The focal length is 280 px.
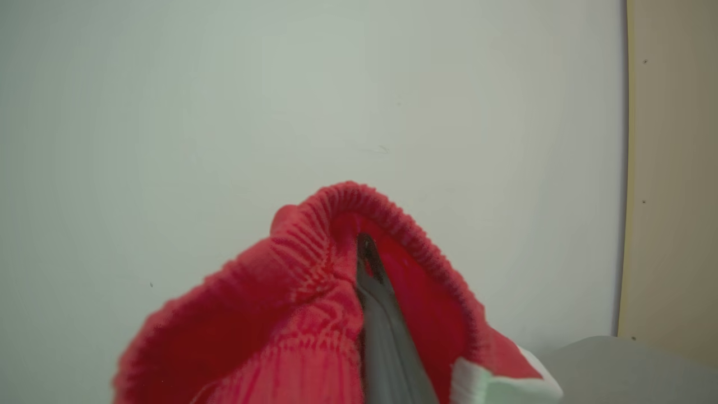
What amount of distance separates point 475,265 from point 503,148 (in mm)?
288

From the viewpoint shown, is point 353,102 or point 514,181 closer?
point 353,102

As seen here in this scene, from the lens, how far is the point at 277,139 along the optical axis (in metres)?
0.498

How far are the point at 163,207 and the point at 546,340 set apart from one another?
0.982 metres

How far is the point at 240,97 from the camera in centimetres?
47.4

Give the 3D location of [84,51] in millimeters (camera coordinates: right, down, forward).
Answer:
(-423, -270, 399)

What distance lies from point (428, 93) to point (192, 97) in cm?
45.5

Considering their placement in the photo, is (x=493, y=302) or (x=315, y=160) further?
(x=493, y=302)

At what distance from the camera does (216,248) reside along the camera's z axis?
480mm

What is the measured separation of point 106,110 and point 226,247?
0.930 feet

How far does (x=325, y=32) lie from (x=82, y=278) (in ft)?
1.953

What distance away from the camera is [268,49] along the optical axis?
48.2cm

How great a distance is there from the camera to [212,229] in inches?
18.73

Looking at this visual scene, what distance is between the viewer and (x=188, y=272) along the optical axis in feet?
1.533

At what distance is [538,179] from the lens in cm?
69.0

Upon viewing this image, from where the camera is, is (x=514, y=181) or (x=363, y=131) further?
(x=514, y=181)

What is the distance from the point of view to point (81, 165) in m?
0.410

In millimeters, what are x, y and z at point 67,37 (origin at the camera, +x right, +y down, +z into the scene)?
(-446, -290, 390)

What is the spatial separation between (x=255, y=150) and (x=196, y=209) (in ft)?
0.471

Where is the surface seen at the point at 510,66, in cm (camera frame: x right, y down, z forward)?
(36.6, -37.5, 63.1)

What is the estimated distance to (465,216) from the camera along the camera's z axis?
2.068 ft
